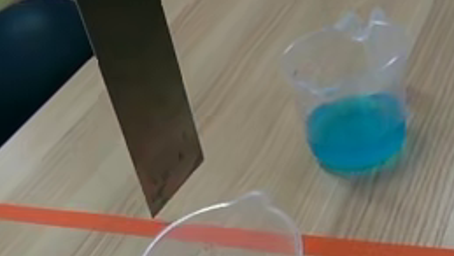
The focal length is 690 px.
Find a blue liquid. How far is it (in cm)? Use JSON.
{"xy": [354, 134], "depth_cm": 50.6}
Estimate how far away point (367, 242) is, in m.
0.467
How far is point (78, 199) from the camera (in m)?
0.623
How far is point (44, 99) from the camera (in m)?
0.878
